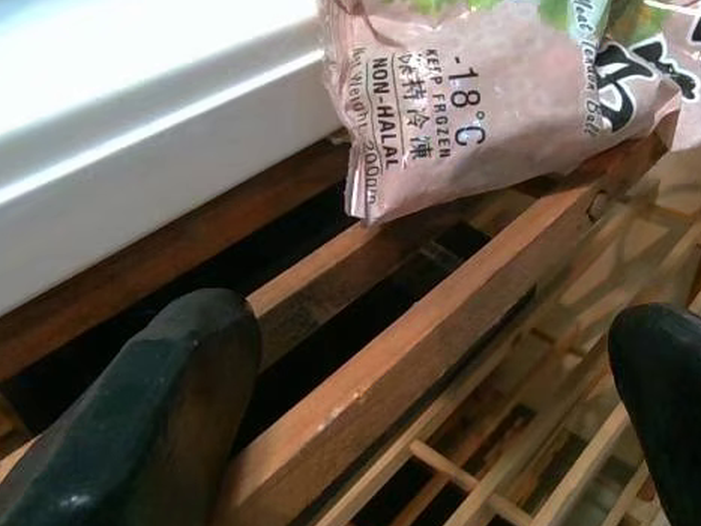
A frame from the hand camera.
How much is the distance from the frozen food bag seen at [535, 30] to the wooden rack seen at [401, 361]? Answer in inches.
2.7 in

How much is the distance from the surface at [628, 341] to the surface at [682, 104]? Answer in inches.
2.8 in

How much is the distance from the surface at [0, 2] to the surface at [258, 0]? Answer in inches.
3.6 in

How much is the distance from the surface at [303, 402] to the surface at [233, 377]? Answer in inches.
0.5 in

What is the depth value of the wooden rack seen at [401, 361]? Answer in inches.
4.3 in

